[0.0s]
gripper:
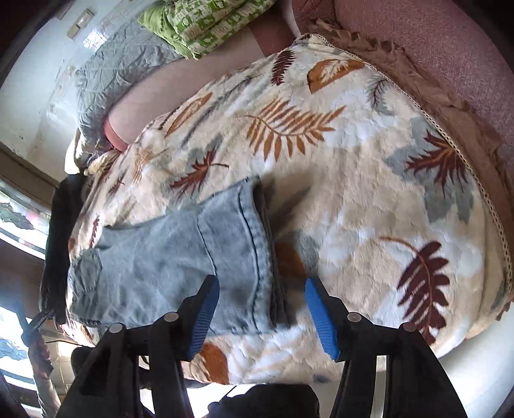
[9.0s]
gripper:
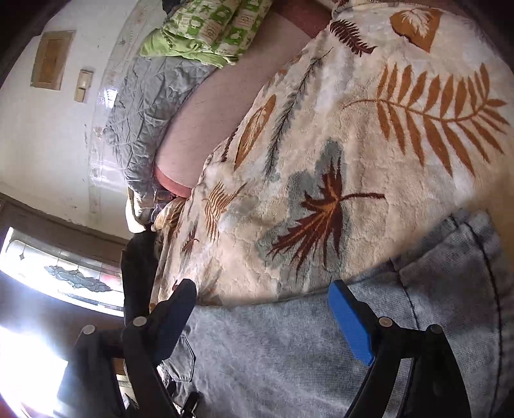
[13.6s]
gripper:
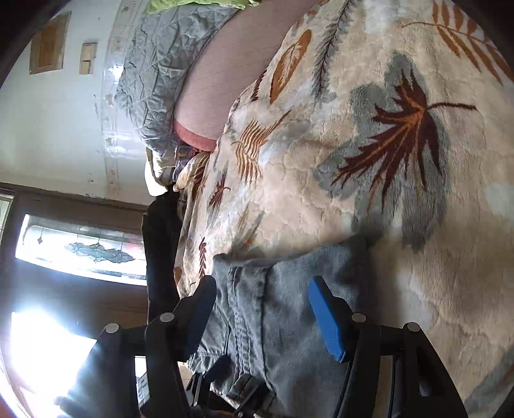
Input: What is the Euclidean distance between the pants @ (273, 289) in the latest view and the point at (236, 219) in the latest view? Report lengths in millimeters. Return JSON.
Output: {"result_mm": 174}
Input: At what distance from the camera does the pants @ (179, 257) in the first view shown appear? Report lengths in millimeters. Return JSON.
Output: {"result_mm": 244}
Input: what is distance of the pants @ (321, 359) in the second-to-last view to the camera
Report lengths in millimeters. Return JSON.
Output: {"result_mm": 122}
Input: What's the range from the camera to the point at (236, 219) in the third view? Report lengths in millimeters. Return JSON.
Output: {"result_mm": 325}
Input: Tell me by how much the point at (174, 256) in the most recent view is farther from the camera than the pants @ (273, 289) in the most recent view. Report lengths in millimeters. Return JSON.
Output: {"result_mm": 538}
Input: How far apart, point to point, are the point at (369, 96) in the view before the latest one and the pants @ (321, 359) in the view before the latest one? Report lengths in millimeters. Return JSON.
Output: {"result_mm": 246}
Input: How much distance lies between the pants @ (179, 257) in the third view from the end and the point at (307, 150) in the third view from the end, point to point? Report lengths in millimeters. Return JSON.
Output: {"result_mm": 217}
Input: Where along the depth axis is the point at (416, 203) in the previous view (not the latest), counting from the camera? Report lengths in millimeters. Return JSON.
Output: {"result_mm": 104}
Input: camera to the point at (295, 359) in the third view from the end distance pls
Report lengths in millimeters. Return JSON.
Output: {"result_mm": 152}
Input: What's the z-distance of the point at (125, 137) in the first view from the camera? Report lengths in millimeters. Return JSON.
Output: {"result_mm": 599}
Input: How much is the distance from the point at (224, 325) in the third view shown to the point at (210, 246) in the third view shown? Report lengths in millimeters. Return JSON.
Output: {"result_mm": 194}
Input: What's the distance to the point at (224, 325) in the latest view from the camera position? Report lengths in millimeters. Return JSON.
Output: {"result_mm": 274}
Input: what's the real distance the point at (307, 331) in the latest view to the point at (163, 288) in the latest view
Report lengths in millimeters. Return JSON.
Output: {"result_mm": 682}
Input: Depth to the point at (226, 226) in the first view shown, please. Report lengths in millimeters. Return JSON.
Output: {"result_mm": 224}
